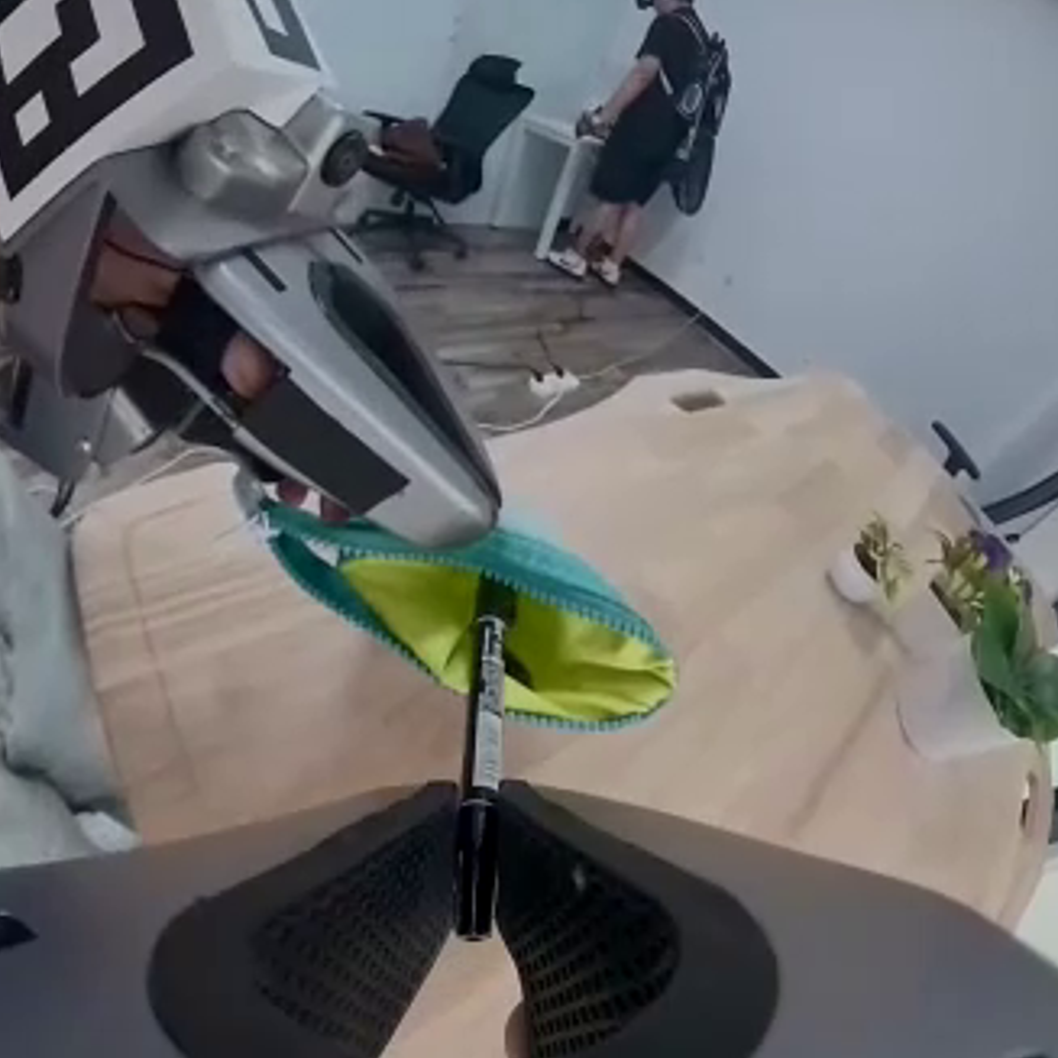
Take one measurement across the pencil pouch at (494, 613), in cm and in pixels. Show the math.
Actual span: about 15.0 cm
Edges: (260, 506), (672, 695)
Span in pixels = sqrt((672 - 260)^2 + (695 - 506)^2) = 453 px
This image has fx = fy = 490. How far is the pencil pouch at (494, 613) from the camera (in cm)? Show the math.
Depth = focal length * actual span / span in pixels = 490 * 15.0 / 453 = 16.2 cm
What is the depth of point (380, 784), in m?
0.246
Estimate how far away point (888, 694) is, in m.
0.383
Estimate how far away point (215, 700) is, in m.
0.248
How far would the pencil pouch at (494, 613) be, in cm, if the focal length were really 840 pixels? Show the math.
Depth = focal length * actual span / span in pixels = 840 * 15.0 / 453 = 27.8 cm
